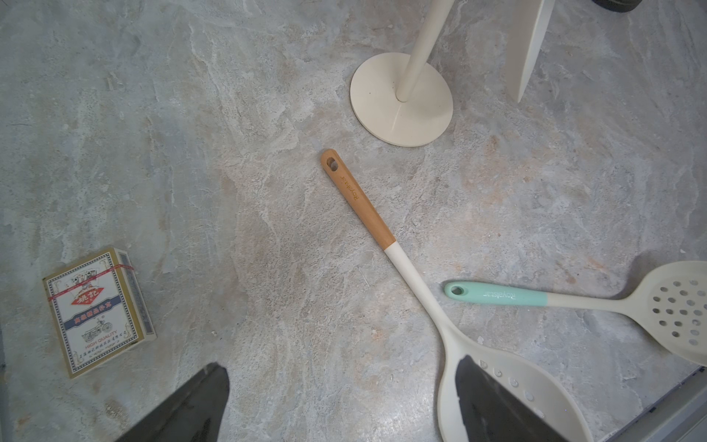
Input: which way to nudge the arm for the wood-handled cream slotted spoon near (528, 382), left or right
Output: right
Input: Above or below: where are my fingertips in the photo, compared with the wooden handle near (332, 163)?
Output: below
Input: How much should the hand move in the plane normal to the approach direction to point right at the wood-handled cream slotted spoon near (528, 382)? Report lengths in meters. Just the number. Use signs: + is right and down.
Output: (0.189, 0.153)
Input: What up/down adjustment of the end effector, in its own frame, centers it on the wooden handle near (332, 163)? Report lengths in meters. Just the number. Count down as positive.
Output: -0.026
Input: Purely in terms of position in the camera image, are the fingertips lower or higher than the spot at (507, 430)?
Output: higher
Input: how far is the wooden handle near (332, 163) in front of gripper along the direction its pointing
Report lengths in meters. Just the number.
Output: 0.220
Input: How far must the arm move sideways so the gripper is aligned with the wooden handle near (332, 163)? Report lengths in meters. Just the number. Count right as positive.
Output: -0.013
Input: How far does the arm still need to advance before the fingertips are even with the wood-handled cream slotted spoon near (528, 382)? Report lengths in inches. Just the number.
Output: 3.8
